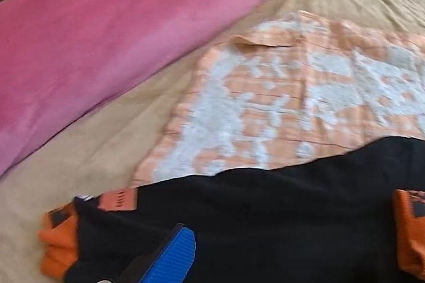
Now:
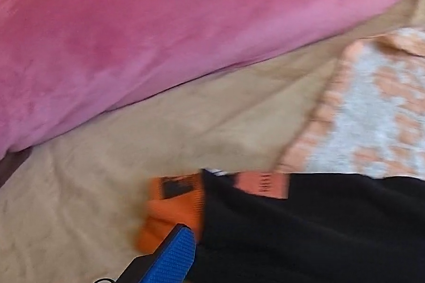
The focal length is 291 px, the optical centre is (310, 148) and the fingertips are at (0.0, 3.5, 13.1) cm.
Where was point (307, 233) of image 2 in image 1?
[147, 236]
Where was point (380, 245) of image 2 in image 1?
[212, 238]
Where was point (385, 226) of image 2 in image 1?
[217, 219]
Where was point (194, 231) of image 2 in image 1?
[73, 249]
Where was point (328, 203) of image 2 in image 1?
[166, 207]
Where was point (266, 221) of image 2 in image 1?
[121, 232]
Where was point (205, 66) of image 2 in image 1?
[80, 107]
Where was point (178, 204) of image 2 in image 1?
[61, 230]
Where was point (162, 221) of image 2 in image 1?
[54, 246]
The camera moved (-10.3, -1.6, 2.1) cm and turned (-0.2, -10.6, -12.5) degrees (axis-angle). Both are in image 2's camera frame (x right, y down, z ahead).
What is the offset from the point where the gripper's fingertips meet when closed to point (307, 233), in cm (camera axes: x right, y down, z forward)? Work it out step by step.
Match in image 1: (147, 236)
Lens distortion: too large to triangulate
Estimated depth ≈ 20.5 cm
Right of the camera ≈ -0.2 cm
Down from the camera ≈ 6.2 cm
From the fingertips = (right, down, depth) - fingertips = (-0.2, 6.2, 20.5) - (0.0, 3.5, 13.1) = (-0.2, 2.7, 7.4) cm
Between the fingers? no
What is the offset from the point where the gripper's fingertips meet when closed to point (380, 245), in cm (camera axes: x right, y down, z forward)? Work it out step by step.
Match in image 1: (212, 238)
Lens distortion: too large to triangulate
Estimated depth ≈ 20.6 cm
Right of the camera ≈ 5.3 cm
Down from the camera ≈ 7.3 cm
From the fingertips = (right, down, depth) - fingertips = (5.3, 7.3, 20.6) - (0.0, 3.5, 13.1) = (5.3, 3.8, 7.5) cm
Between the fingers? no
